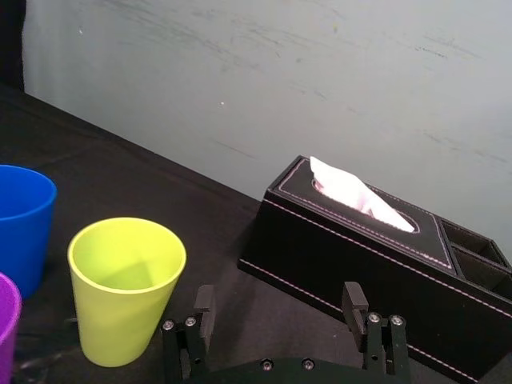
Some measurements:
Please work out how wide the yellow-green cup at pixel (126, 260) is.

5.5 cm or so.

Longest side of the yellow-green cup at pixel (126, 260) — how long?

It comes to about 9.2 cm.

